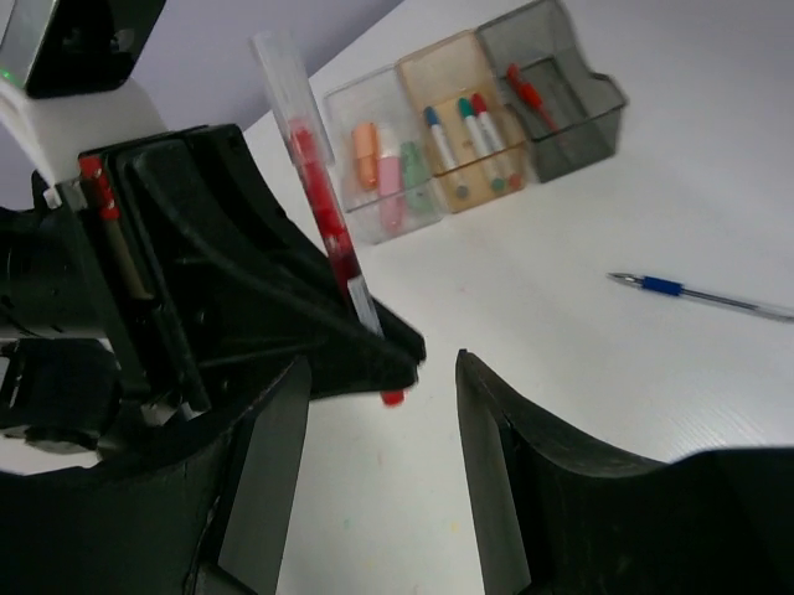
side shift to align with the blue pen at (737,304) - 9.9 inches right
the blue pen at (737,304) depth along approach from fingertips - 5.6 inches
